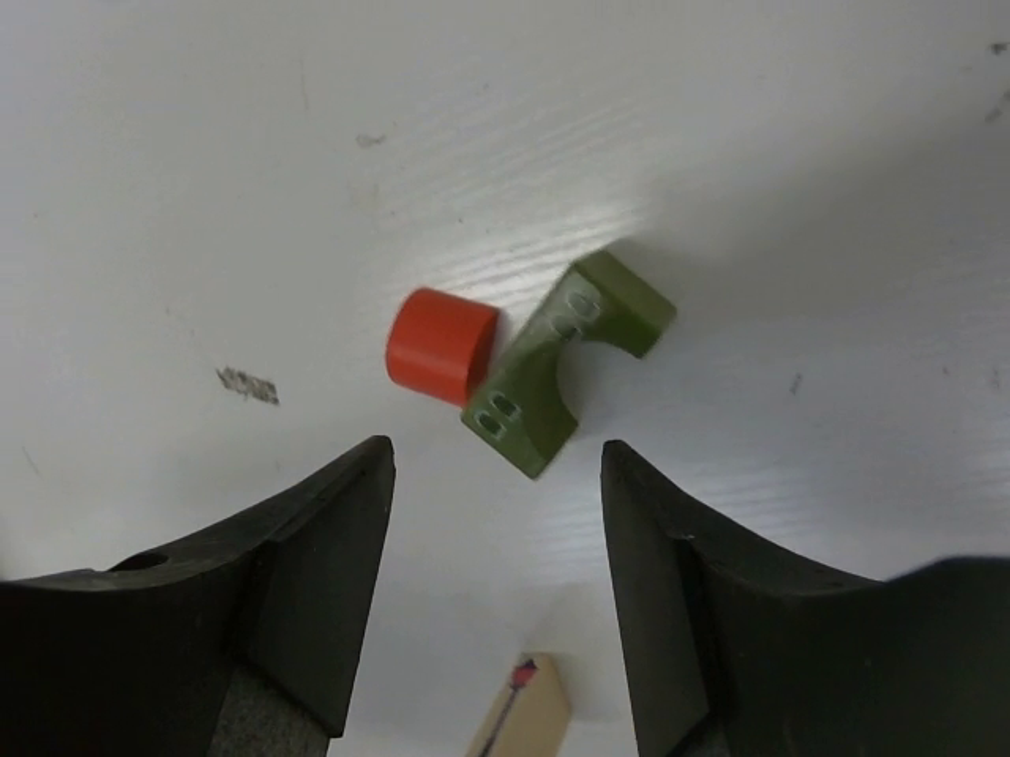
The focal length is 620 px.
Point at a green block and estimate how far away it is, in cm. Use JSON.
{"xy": [597, 303], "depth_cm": 15.8}
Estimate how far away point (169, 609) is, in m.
0.056
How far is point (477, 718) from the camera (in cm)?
26.2
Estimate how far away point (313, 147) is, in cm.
21.0
